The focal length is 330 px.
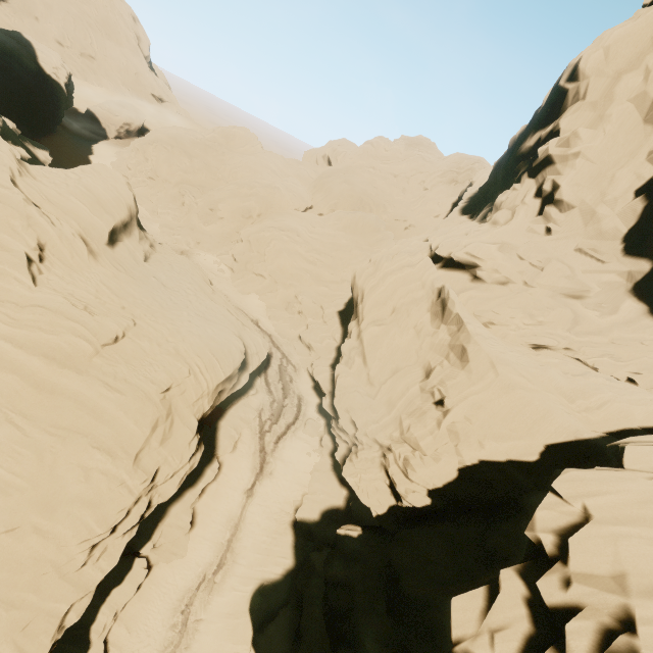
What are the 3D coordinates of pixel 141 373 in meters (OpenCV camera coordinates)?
(-10.07, 2.58, 17.75)

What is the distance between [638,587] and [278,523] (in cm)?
2194

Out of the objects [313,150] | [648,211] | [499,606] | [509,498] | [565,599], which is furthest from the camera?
[313,150]

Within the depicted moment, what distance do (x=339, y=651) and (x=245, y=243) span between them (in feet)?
131

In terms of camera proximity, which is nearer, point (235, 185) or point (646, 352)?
point (646, 352)

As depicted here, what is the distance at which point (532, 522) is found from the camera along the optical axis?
10.3 meters

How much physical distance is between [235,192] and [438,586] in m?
47.7

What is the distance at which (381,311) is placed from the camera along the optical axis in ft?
77.2

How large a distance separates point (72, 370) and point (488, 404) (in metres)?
20.5

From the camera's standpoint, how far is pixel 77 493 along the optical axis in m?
14.2

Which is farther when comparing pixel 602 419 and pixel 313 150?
pixel 313 150

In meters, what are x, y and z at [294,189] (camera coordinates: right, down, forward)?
(-4.74, -20.24, 48.16)

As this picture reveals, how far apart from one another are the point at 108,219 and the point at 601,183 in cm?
3145

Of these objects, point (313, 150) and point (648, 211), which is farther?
point (313, 150)

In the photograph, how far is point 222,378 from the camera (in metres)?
22.6

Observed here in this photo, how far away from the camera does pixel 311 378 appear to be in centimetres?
3441

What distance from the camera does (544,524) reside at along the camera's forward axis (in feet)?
32.9

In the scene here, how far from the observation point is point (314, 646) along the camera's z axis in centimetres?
1839

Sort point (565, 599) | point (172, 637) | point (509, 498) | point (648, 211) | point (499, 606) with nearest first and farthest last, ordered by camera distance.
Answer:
point (565, 599) → point (499, 606) → point (509, 498) → point (648, 211) → point (172, 637)

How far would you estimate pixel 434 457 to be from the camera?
17.6m

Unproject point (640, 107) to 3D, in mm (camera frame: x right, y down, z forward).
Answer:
(15660, -10924, 16297)

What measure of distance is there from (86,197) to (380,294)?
72.4 feet

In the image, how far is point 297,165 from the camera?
59.4m
